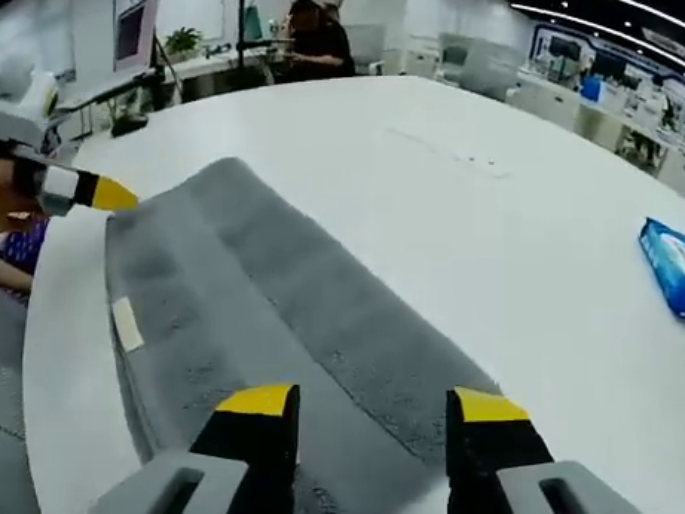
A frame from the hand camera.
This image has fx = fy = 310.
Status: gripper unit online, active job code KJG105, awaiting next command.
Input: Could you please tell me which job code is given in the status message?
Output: The job code is KJG105.
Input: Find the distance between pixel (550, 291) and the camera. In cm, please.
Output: 22.3
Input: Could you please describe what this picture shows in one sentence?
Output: A gripper with yellow-tipped black fingers is held over a folded grey cloth on a large white table, with a blue packet to the right and an office in the background.
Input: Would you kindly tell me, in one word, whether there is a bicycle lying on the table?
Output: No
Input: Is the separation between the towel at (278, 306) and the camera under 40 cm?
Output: yes
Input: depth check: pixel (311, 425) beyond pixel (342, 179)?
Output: no
